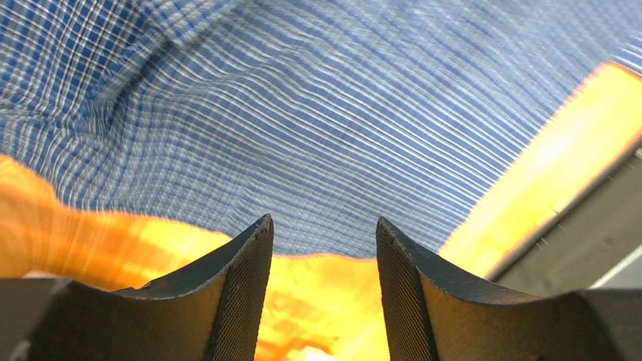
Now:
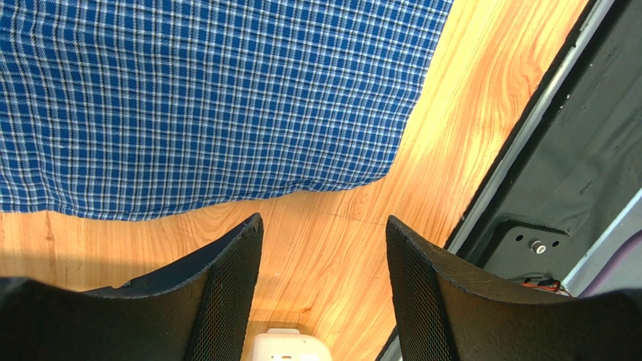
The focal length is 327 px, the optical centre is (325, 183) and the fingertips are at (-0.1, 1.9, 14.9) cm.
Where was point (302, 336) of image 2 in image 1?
[325, 354]
